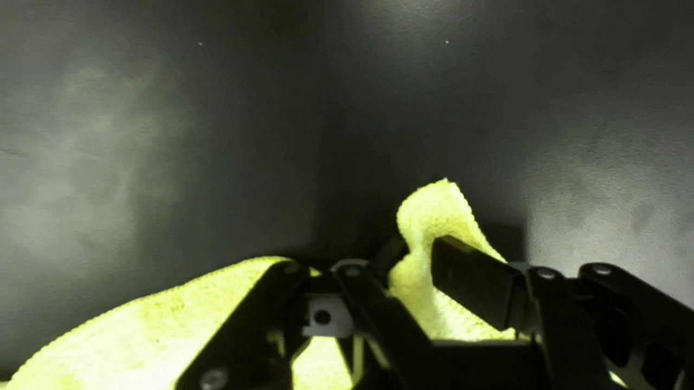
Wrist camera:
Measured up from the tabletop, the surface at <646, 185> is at 0mm.
